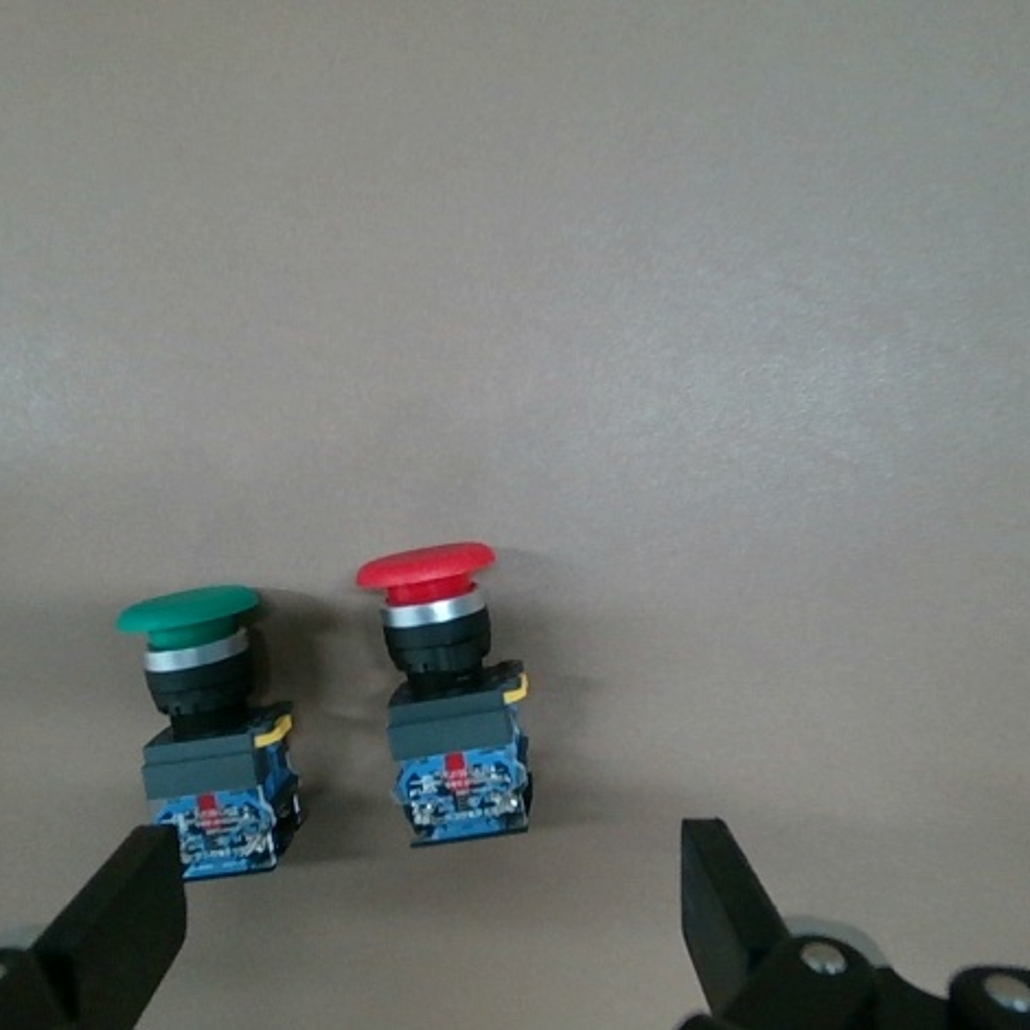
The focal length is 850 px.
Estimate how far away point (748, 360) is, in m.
0.243
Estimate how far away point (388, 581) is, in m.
0.223
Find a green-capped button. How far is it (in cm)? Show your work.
Location: (202, 614)
Opposite edges: (124, 630), (256, 606)
Span in the image = √((256 - 124)² + (630 - 606)²) = 134 px
Real span ≈ 3.5 cm
Distance = focal length × real span / span in the image = 850 × 3.5 / 134 = 22.2 cm
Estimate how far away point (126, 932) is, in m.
0.126
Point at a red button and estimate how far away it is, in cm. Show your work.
Location: (426, 575)
Opposite edges: (365, 587), (492, 561)
Span in the image = √((492 - 365)² + (587 - 561)²) = 130 px
Real span ≈ 3.4 cm
Distance = focal length × real span / span in the image = 850 × 3.4 / 130 = 22.2 cm
